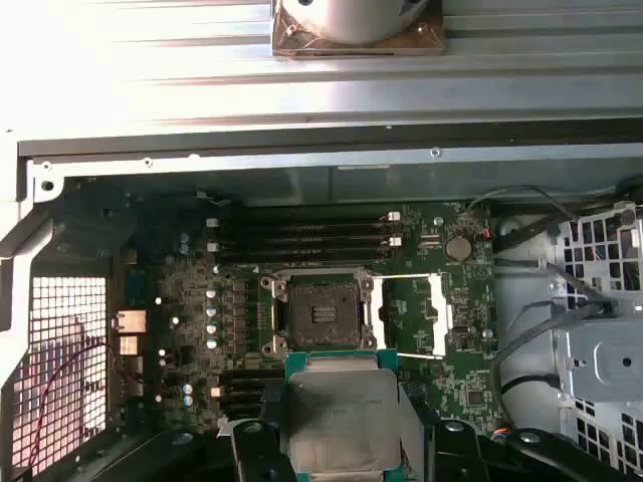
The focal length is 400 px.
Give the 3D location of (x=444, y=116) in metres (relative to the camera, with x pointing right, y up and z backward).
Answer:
(0.115, 0.118, -0.365)

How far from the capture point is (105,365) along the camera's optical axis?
0.30m

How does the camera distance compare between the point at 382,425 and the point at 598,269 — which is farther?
the point at 598,269

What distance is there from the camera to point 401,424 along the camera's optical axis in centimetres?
15.5

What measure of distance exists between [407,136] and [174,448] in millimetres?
158

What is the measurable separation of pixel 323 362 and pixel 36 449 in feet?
0.62

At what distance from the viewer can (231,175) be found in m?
0.26

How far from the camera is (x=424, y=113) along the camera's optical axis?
366 mm

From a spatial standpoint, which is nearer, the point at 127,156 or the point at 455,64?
the point at 127,156

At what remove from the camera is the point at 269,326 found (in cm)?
33.1

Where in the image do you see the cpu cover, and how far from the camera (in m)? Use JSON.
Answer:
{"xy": [418, 314], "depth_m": 0.330}

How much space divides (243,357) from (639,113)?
0.41 m

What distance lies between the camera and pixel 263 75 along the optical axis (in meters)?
0.38

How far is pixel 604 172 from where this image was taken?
0.26 meters

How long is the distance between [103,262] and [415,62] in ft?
1.05

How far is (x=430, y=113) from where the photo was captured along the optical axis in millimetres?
366

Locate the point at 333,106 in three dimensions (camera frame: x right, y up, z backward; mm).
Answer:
(13, 129, -370)

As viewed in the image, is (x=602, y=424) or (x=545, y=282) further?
(x=545, y=282)
